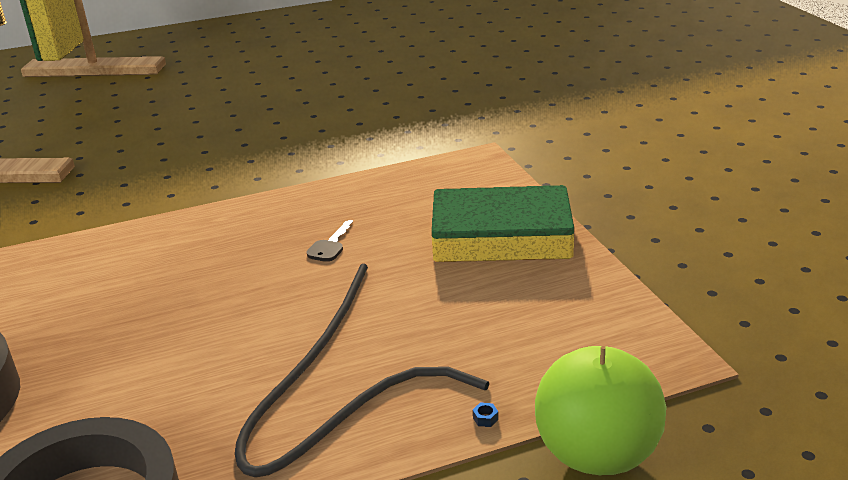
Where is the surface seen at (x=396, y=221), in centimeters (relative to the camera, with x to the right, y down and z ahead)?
(-2.2, -1.5, 73.5)

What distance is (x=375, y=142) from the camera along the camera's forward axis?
0.868 m

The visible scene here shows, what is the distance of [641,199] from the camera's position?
2.457 feet

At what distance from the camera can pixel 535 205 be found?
2.264 ft

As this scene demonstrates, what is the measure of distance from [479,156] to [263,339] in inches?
11.70

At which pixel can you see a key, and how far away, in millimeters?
(329, 246), 702 millimeters

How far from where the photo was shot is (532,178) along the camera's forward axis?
784mm

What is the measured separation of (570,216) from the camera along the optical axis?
0.674m

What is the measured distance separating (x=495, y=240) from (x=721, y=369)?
0.601 feet

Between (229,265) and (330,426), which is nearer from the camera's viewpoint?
(330,426)

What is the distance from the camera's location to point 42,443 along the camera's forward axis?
1.652ft

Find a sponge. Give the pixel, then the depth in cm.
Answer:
(502, 224), 66.9 cm

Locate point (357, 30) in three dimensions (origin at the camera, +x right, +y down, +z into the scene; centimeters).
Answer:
(-8.2, -25.8, 114.5)

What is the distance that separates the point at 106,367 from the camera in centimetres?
59.6

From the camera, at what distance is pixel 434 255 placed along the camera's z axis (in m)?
0.676

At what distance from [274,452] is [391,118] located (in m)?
0.460

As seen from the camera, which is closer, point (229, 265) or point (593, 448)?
point (593, 448)

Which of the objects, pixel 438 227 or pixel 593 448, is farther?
pixel 438 227

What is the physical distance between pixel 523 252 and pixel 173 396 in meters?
0.262
